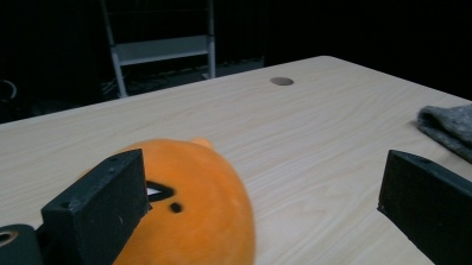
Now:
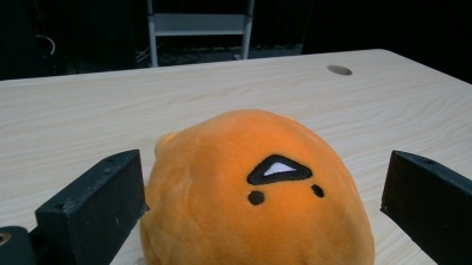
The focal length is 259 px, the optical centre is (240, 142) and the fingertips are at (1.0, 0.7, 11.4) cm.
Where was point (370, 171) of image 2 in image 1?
[300, 174]
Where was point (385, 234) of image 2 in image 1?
[306, 232]
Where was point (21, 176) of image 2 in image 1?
out of view
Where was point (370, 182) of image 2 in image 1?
[299, 184]
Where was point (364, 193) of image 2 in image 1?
[293, 195]
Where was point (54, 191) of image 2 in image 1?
out of view
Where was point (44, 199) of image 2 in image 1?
out of view
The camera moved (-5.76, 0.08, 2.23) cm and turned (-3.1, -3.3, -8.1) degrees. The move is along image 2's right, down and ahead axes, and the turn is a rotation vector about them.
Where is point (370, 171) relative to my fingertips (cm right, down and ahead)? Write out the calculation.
Match in image 1: (300, 174)
Lens distortion: small
Without the rotation = (300, 174) rotated by (3.1, 3.3, 8.1) degrees = (311, 170)
Shift in x = 311 - 370 = -59 px
Pixels from centre = 311 - 240 = 71 px
Depth = (focal length * move right - pixels from centre * move ahead) / shift = (259 * (-5.76) - 71 * 2.23) / (-59) = (-1491.84 - 158.33) / (-59) = -1650.17 / (-59) = 28.0 cm
Right of the camera: about 14.2 cm
Down from the camera: about 3.1 cm
From the fingertips = (right, down, depth) - fingertips = (14.2, 3.1, 28.0) - (1.0, 0.7, 11.4) = (13.2, 2.4, 16.6) cm
Between the fingers? no
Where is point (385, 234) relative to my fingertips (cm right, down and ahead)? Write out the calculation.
Match in image 1: (306, 232)
Lens distortion: small
Without the rotation = (306, 232) rotated by (3.1, 3.3, 8.1) degrees = (308, 227)
Shift in x = 308 - 385 = -77 px
Pixels from centre = 308 - 240 = 68 px
Depth = (focal length * move right - pixels from centre * move ahead) / shift = (259 * (-5.76) - 68 * 2.23) / (-77) = (-1491.84 - 151.64) / (-77) = -1643.48 / (-77) = 21.3 cm
Right of the camera: about 12.1 cm
Down from the camera: about 7.6 cm
From the fingertips = (right, down, depth) - fingertips = (12.1, 7.6, 21.3) - (1.0, 0.7, 11.4) = (11.1, 6.9, 9.9) cm
Between the fingers? no
